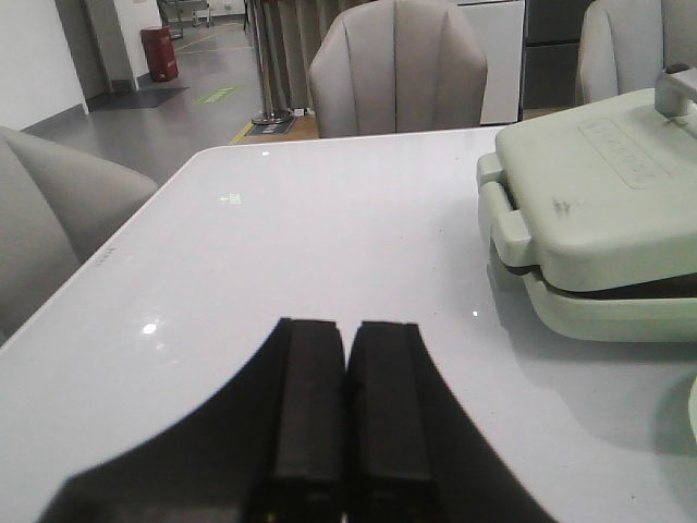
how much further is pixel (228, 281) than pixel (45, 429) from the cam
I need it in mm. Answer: About 157 mm.
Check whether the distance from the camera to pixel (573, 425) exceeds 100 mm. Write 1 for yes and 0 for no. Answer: 1
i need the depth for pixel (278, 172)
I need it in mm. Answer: About 811 mm.
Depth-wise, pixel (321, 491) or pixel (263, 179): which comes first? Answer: Pixel (321, 491).
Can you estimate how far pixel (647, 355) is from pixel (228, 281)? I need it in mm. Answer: About 365 mm.
